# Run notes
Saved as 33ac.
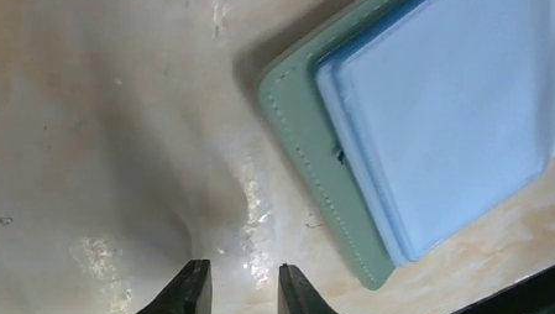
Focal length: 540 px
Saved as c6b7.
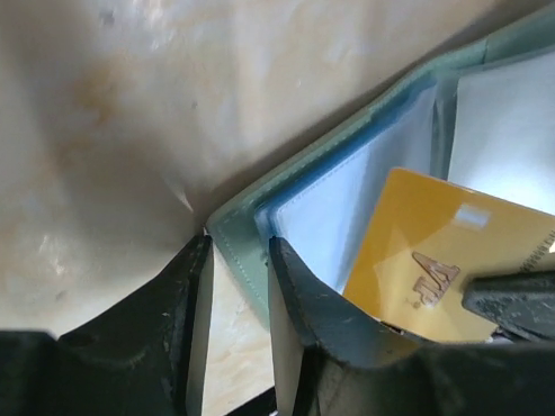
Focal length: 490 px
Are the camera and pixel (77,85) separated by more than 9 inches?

no

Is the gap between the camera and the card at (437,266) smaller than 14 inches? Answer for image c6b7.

yes

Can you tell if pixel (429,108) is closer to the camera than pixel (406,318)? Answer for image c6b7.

yes

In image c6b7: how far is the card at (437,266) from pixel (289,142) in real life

approx. 2.8 inches

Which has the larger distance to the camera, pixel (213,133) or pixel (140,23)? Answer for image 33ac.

pixel (213,133)

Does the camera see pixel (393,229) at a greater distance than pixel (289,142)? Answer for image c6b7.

yes

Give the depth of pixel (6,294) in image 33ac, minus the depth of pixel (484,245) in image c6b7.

-1.4 inches

